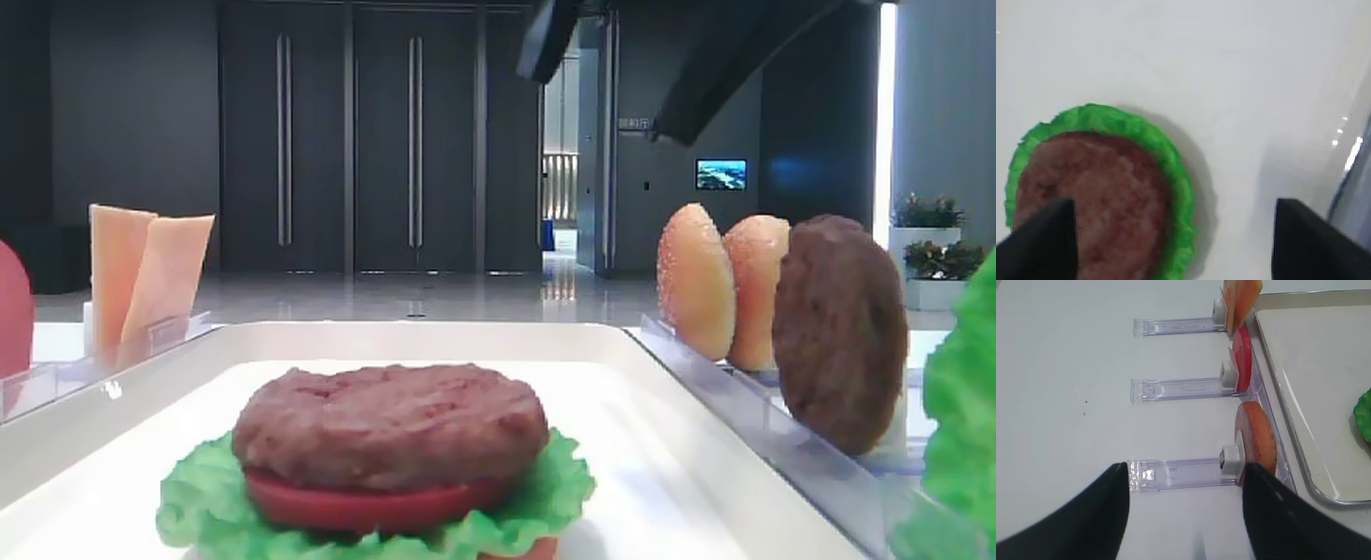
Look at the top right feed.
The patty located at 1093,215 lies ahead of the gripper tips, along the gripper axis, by 9.0 centimetres.
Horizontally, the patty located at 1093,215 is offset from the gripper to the left.
